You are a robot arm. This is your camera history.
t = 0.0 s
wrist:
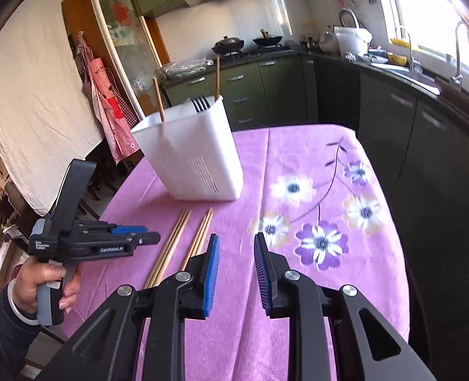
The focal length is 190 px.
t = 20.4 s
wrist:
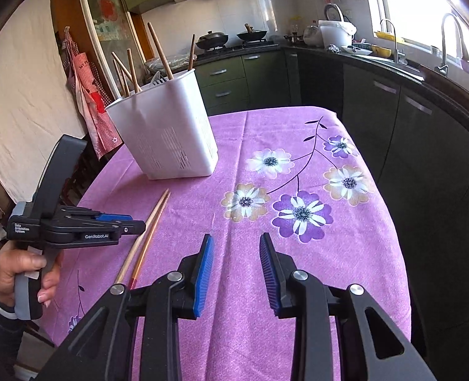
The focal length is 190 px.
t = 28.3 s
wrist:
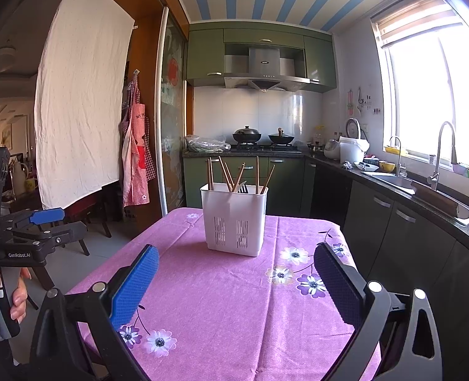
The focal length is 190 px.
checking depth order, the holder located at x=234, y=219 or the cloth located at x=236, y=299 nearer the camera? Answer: the cloth
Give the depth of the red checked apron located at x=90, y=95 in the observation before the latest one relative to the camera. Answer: about 0.9 m
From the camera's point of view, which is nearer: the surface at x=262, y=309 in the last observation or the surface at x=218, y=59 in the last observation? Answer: the surface at x=262, y=309 in the last observation
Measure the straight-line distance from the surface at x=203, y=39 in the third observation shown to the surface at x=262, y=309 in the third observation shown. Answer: about 2.4 m
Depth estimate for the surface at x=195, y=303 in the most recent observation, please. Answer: about 0.3 m
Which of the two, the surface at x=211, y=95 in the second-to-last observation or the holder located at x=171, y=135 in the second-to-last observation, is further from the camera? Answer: the surface at x=211, y=95 in the second-to-last observation
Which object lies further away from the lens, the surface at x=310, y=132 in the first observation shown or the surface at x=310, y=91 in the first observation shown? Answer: the surface at x=310, y=91 in the first observation shown
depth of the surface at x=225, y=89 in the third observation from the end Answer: about 1.6 m
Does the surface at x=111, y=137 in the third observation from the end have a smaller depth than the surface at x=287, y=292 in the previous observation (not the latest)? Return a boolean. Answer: false
